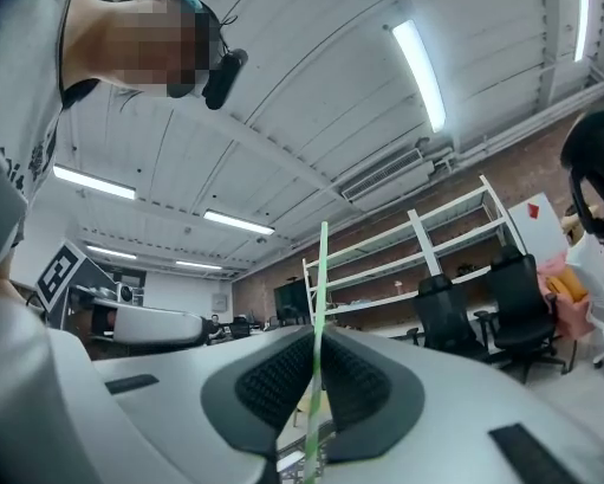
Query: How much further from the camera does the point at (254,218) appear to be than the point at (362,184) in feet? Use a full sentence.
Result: The front-to-back separation from the point at (362,184) back to the point at (254,218) is 2.7 feet.
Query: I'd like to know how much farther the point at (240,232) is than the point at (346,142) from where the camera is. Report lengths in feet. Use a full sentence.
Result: The point at (240,232) is more remote from the camera than the point at (346,142) by 5.1 feet.
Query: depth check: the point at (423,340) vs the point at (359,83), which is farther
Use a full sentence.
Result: Checking the point at (423,340) against the point at (359,83), the farther from the camera turns out to be the point at (423,340).
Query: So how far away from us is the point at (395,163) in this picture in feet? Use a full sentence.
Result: From the lens, the point at (395,163) is about 6.2 feet away.
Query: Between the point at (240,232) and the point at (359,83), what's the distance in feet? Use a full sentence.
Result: The estimated distance from the point at (359,83) to the point at (240,232) is 9.8 feet.
